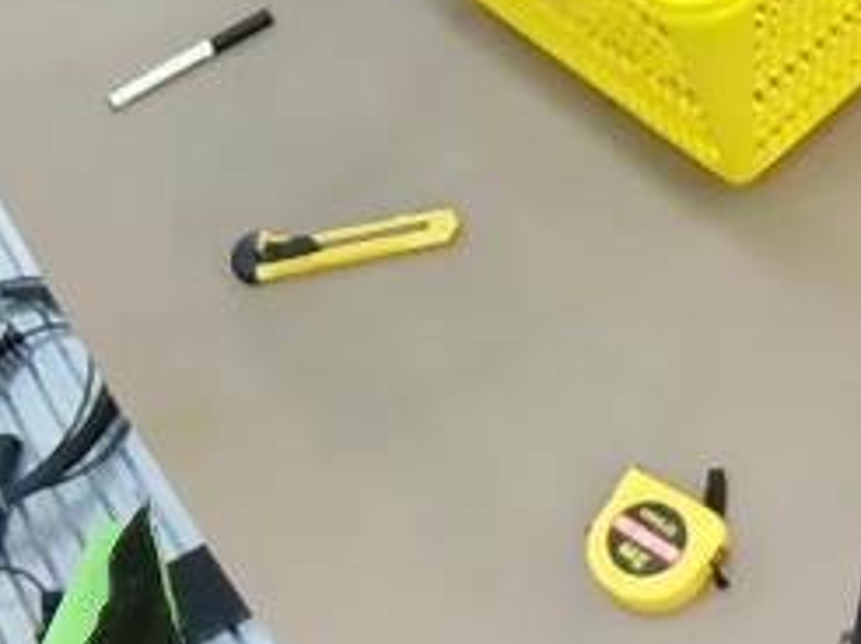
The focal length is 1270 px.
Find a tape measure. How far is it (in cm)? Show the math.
Position in the image: (656, 537)
Edges: (592, 520), (722, 581)
Size in the image = √((722 − 592)² + (581 − 520)²) = 144 px
Physical size ≈ 6.9 cm
Distance = focal length × physical size ÷ size in the image = 1270 × 6.9 ÷ 144 = 60.9 cm
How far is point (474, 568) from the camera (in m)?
0.61
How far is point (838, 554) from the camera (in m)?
0.57
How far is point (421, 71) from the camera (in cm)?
84.9
